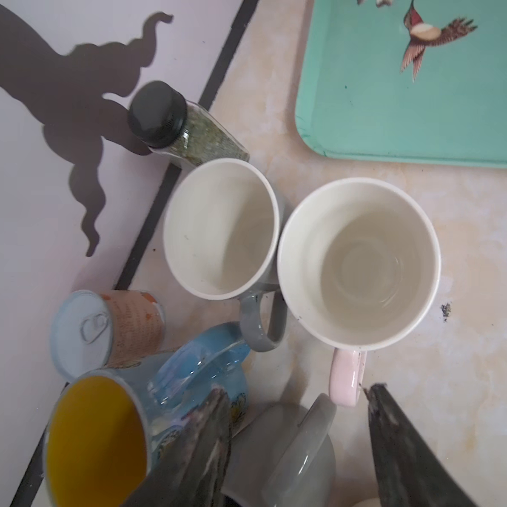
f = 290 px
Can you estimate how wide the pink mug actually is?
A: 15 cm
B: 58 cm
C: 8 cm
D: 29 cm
C
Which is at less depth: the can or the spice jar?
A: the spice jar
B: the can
A
